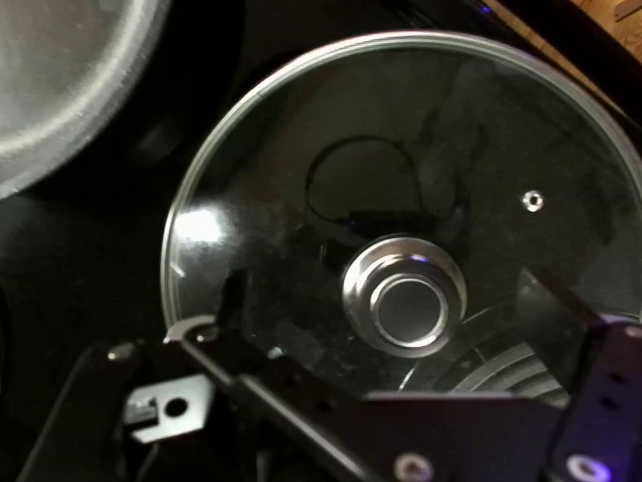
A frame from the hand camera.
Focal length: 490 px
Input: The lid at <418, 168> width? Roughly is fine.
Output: About 26 cm
